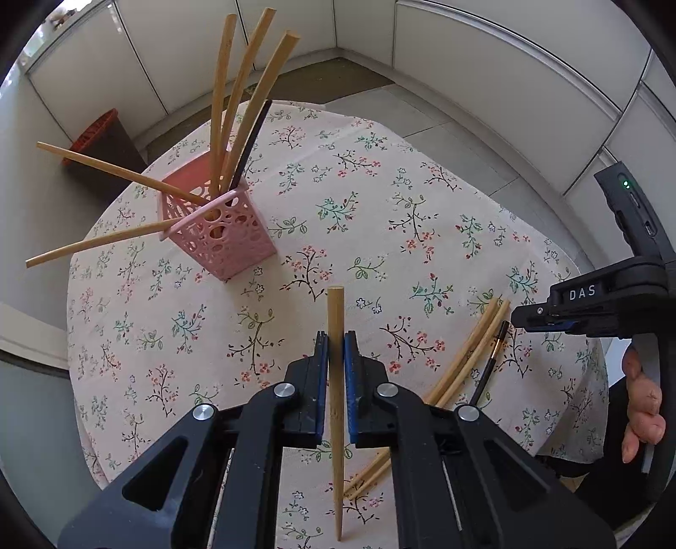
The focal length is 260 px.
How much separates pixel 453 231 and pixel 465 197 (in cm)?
5.6

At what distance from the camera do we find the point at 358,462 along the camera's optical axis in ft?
0.591

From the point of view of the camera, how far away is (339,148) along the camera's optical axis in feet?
1.027

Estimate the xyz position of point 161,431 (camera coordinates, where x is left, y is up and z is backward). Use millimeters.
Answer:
(186, -164, -190)

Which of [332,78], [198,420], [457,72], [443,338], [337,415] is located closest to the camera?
[198,420]

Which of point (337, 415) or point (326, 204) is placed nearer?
point (337, 415)

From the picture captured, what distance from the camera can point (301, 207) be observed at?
278 mm

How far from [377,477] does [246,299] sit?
207 mm

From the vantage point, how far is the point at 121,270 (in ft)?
0.872

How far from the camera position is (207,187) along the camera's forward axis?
8.53 inches

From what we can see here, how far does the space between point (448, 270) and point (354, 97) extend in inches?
33.13

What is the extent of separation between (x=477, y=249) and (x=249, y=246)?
0.230 m

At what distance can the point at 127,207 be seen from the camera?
301mm

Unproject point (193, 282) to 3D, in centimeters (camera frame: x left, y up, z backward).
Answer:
(15.7, -0.8, -25.2)

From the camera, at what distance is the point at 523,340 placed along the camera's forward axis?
0.207 metres

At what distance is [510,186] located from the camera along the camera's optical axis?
60.0 cm

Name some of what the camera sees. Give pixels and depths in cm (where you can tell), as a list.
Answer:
- single wooden chopstick [335, 320]
- pink perforated holder [223, 240]: 20.2 cm

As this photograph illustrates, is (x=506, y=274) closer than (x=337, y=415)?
No
